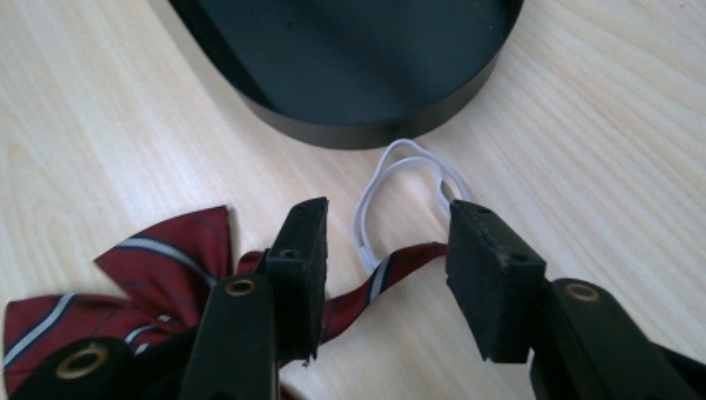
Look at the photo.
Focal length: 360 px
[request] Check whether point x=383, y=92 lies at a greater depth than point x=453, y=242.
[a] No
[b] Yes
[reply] b
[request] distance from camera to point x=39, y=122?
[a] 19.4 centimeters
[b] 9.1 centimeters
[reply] a
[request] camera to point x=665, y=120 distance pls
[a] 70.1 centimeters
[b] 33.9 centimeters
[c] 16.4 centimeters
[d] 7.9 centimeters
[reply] c
